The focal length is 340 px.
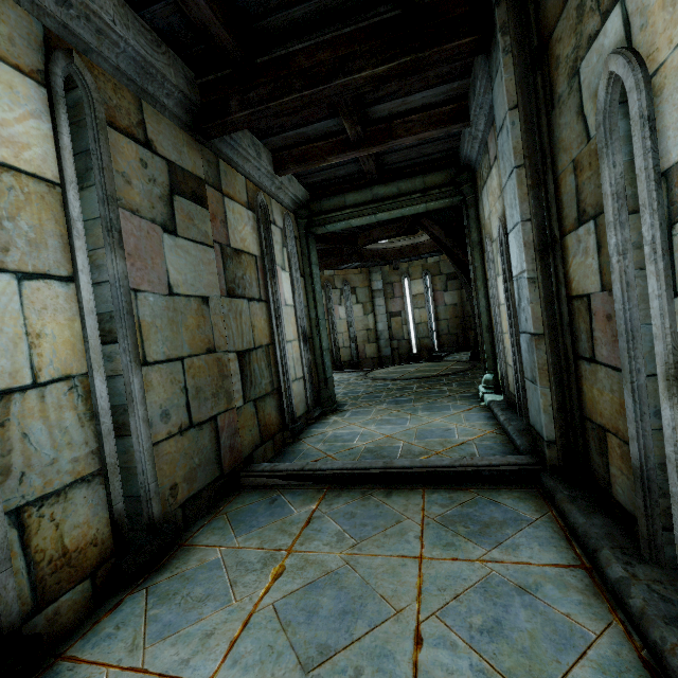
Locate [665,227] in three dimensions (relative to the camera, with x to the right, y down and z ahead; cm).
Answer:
(138, -47, 143)

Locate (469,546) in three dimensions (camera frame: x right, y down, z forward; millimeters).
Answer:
(881, 1395, 2283)

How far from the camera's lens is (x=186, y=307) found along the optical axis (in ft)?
10.7

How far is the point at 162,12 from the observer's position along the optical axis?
285 cm

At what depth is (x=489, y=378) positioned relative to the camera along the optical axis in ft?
19.2

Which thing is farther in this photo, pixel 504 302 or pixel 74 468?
pixel 504 302

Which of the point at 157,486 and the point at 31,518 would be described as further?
the point at 157,486

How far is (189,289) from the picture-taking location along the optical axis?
333 cm

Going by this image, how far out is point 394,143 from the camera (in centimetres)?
484

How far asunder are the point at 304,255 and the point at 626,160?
5.35m

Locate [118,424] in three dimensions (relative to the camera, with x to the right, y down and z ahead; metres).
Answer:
(-1.67, 0.64, 2.56)

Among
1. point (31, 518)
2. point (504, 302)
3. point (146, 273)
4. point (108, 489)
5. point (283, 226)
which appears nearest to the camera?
point (31, 518)

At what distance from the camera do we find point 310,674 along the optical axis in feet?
5.12

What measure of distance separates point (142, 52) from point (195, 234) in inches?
59.0

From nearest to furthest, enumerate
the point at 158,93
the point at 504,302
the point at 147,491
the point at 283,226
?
the point at 147,491
the point at 158,93
the point at 504,302
the point at 283,226

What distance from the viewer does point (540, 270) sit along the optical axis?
2727mm

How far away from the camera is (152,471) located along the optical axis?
261cm

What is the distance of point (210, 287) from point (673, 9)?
3625mm

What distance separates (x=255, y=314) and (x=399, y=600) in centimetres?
351

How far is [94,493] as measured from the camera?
222cm

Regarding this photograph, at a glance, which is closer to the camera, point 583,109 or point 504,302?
point 583,109

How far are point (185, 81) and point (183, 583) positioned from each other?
4.38m

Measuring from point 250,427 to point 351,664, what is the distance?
9.16ft
